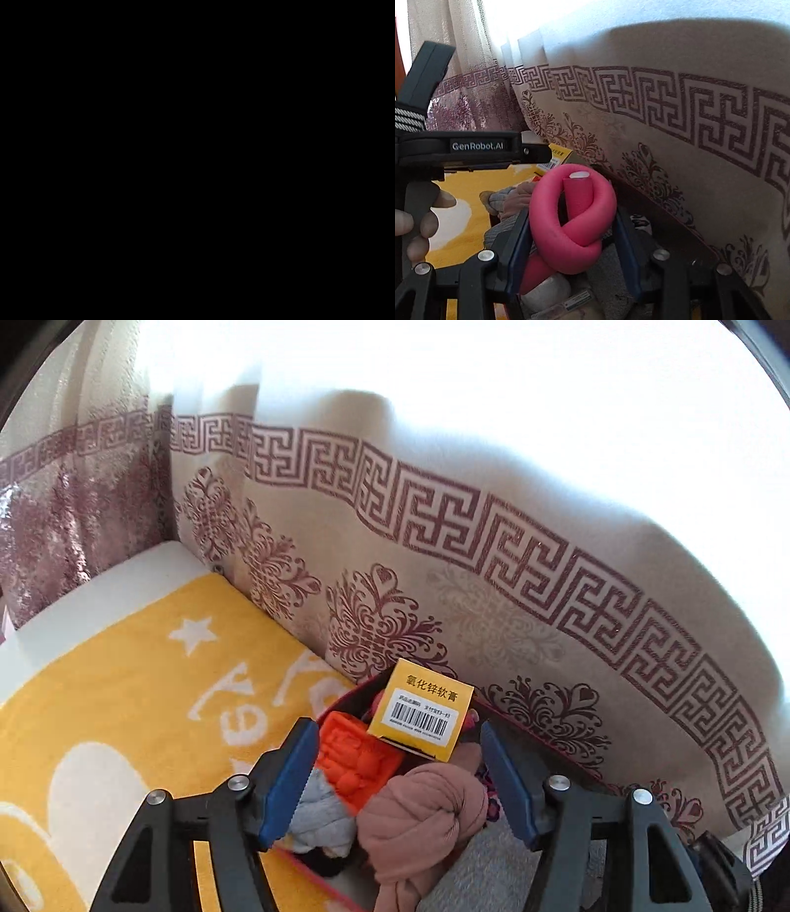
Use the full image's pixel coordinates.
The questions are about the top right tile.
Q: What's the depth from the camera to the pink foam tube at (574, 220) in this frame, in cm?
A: 9.9 centimetres.
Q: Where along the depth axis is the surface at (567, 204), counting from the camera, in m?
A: 0.112 metres.
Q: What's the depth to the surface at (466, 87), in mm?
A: 593 millimetres.
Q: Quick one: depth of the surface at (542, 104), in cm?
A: 41.1 centimetres.
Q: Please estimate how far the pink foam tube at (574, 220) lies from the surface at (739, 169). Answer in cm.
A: 10.4 centimetres.
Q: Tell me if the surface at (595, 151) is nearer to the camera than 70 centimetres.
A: Yes.
